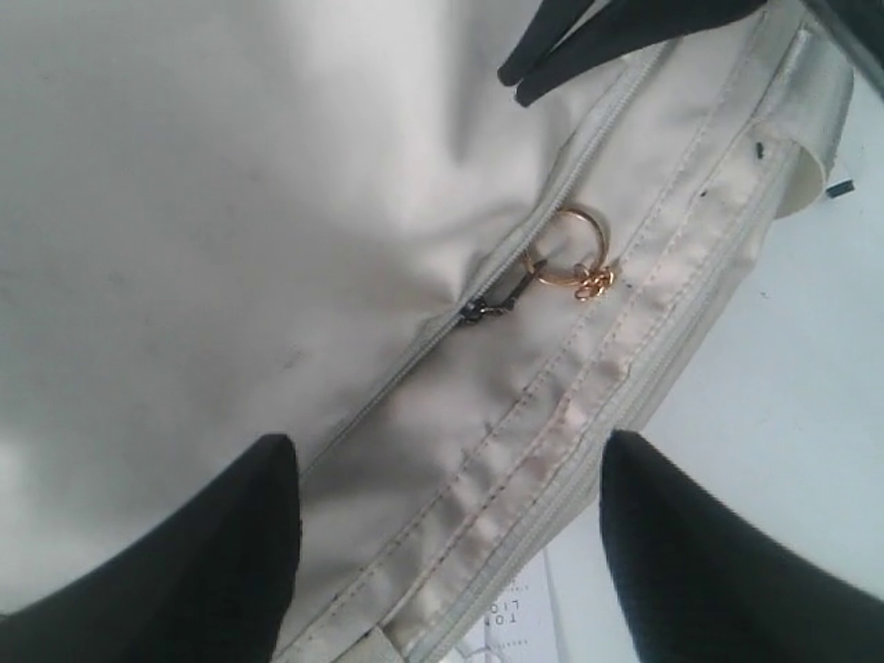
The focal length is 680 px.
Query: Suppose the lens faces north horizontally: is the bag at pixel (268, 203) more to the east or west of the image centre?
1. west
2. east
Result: 1.
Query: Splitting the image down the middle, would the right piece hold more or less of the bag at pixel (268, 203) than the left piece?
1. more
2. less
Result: 2.
